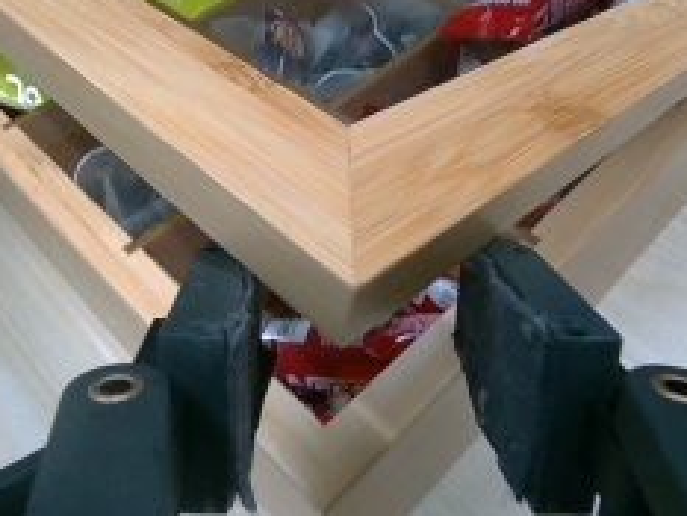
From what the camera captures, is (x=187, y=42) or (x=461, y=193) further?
(x=187, y=42)

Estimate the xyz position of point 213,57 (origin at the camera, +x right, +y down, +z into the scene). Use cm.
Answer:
(-2.1, -3.2, 10.0)

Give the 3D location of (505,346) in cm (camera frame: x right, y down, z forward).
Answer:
(2.0, 1.1, 8.1)

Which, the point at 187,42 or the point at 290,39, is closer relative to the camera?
the point at 187,42

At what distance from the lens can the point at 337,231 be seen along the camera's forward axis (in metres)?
0.076

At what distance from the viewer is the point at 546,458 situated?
0.076 metres

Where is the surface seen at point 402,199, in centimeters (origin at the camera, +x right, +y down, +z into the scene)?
(0.7, -0.8, 8.2)

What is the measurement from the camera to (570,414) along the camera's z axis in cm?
7.4

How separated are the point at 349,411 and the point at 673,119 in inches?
4.95

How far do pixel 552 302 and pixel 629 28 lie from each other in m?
0.105

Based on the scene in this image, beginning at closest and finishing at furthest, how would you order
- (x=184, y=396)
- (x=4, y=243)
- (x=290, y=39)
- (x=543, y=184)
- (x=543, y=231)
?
(x=184, y=396)
(x=543, y=184)
(x=543, y=231)
(x=290, y=39)
(x=4, y=243)

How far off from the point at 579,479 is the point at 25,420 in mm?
191

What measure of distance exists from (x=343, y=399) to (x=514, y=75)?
0.096 metres

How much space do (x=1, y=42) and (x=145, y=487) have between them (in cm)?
10.7

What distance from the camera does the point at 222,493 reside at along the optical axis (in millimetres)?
74

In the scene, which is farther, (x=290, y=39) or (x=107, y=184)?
(x=290, y=39)

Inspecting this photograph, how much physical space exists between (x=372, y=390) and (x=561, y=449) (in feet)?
0.202

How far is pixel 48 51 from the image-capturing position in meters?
0.099

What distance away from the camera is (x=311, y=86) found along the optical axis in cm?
21.9

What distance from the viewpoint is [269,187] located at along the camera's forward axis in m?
0.079

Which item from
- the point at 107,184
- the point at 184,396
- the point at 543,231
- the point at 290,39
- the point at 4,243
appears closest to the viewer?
the point at 184,396

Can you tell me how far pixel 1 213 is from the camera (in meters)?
0.266

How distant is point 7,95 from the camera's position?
210 mm
